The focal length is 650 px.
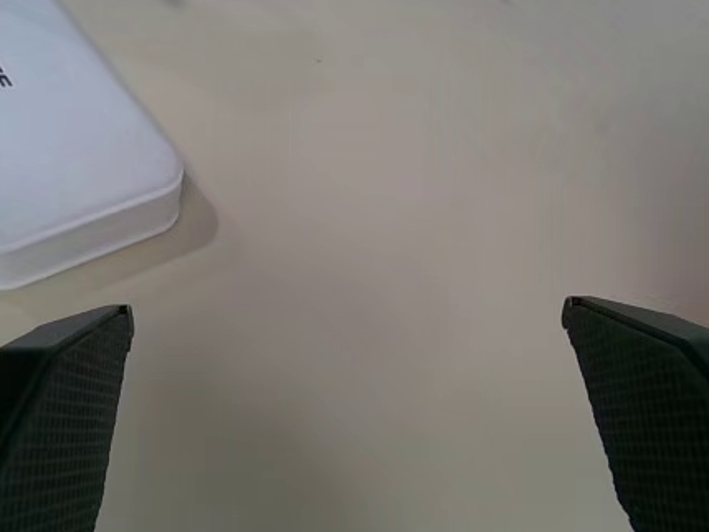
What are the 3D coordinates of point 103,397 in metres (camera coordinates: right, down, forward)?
(-0.035, 0.018, 0.088)

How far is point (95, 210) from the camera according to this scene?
194mm

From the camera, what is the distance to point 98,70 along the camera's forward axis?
0.234 metres

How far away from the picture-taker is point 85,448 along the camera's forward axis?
0.079m

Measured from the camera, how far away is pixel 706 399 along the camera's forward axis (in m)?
0.071

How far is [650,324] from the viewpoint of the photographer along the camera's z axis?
8.4cm

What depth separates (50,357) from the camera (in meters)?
0.071

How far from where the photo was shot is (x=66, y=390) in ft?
0.242

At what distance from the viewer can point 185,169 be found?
0.249m

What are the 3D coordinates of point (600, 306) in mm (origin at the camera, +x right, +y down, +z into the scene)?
(35, 6, 96)

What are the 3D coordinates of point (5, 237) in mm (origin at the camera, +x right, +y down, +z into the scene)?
(-100, -8, 179)

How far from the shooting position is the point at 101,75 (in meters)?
0.233
